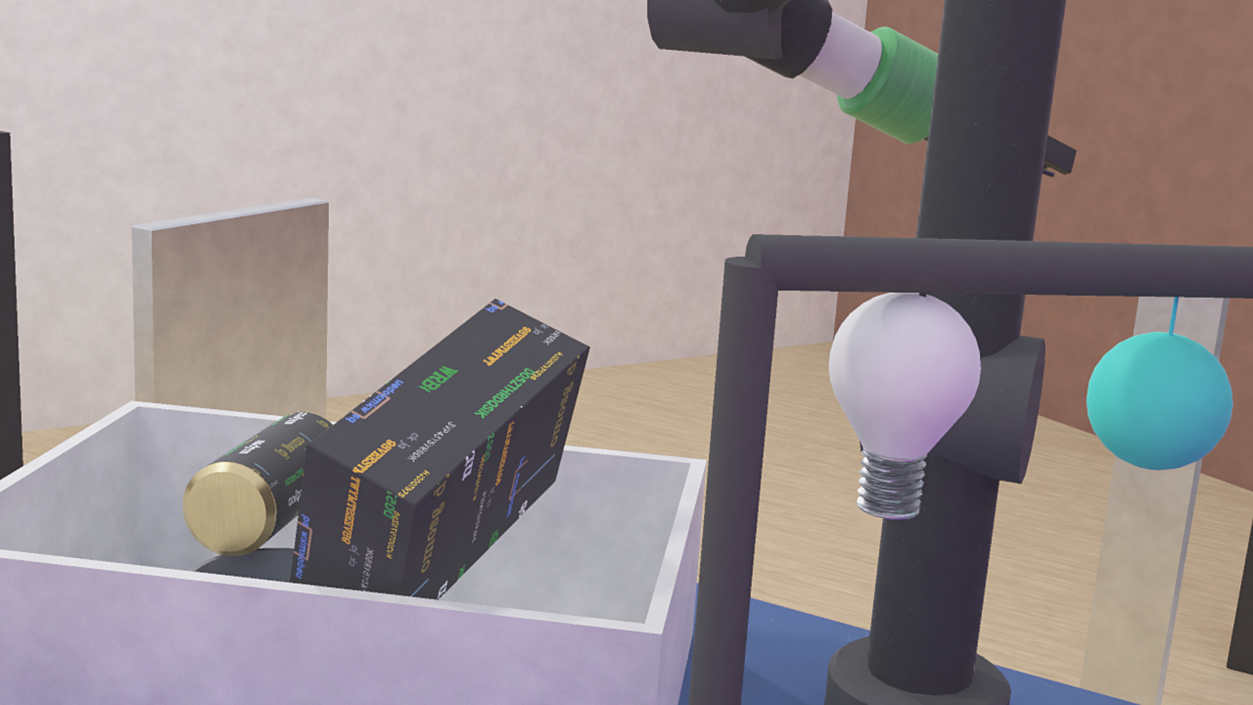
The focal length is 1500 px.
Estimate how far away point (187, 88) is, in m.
3.94
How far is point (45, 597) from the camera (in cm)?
73.3
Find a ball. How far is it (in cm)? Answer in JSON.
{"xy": [1159, 400], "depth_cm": 59.2}
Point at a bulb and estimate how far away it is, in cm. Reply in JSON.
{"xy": [902, 391], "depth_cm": 56.4}
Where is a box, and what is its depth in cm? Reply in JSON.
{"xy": [439, 458], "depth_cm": 72.4}
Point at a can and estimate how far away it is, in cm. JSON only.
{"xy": [252, 487], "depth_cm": 80.8}
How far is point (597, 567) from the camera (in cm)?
96.2
